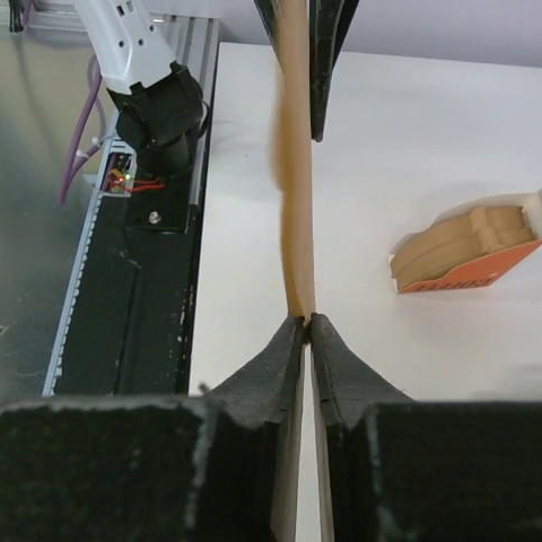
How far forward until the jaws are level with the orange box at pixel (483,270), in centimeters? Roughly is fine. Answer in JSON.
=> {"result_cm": 23}
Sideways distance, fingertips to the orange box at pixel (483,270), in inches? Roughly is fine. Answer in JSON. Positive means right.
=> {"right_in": 8}
